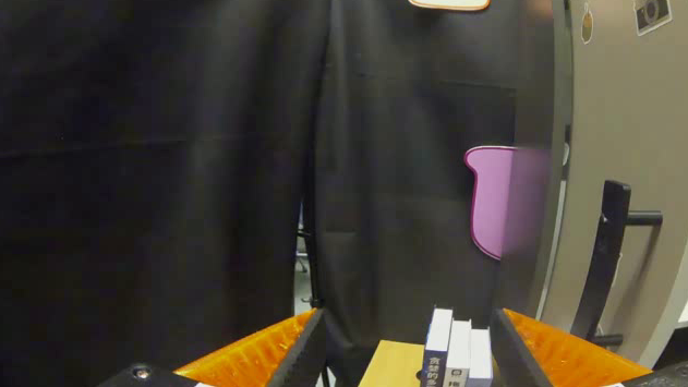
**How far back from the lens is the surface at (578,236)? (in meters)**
About 0.281 m.

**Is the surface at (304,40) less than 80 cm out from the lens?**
Yes.

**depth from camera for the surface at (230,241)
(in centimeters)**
About 47.1 cm.

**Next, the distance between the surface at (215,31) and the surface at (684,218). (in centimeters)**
About 51.1 cm.

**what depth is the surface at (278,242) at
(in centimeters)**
About 59.9 cm.

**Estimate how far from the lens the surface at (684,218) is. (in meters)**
About 0.107 m.

